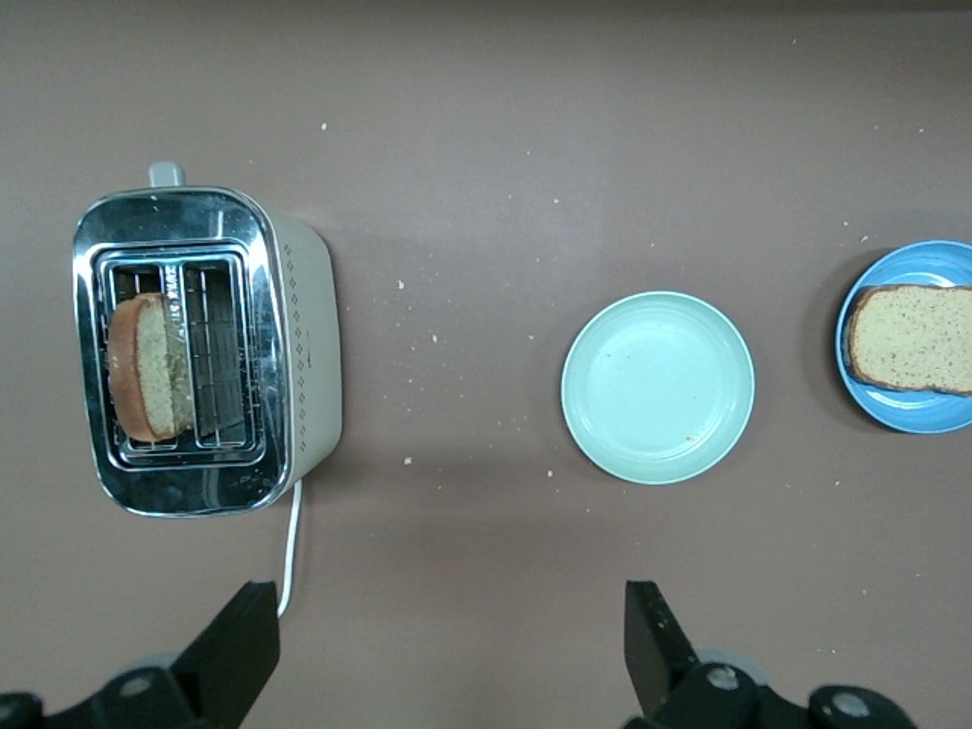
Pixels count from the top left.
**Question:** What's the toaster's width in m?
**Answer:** 0.210 m

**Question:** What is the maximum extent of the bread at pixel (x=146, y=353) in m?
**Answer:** 0.100 m

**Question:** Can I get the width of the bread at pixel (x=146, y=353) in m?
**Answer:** 0.056 m

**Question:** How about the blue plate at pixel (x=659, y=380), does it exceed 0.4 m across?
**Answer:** no

